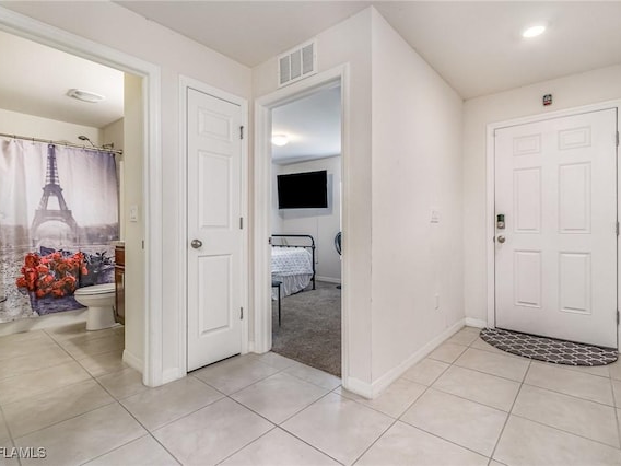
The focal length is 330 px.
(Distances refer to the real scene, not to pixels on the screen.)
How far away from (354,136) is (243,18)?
3.32 feet

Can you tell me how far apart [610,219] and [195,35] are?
11.4 feet

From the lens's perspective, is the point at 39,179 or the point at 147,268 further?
the point at 39,179

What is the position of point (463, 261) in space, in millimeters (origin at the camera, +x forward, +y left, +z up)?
(3335, -1580, -300)

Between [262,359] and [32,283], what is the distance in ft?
8.53

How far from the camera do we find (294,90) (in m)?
2.37

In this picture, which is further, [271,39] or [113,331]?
[113,331]

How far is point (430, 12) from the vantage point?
1963 millimetres

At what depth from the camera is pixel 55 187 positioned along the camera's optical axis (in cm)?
361

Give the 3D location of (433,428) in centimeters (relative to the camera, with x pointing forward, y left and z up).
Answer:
(164, -62, -99)

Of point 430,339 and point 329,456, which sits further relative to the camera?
point 430,339

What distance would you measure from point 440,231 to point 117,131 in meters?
3.93

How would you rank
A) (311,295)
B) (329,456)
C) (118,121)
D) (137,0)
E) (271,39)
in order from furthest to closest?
(311,295) > (118,121) > (271,39) > (137,0) > (329,456)

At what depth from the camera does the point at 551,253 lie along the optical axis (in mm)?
2886

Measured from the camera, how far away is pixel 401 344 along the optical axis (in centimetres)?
226

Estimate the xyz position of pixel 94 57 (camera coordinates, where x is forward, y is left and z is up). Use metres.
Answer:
(1.89, 1.22, 0.99)

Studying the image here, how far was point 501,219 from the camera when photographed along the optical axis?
124 inches

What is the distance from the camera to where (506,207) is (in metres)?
3.12

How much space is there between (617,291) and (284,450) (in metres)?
2.88

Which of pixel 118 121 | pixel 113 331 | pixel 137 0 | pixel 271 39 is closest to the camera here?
pixel 137 0

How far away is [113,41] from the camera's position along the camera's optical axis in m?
1.95

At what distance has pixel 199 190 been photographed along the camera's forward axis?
2.37m

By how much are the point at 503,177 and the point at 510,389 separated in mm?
1986
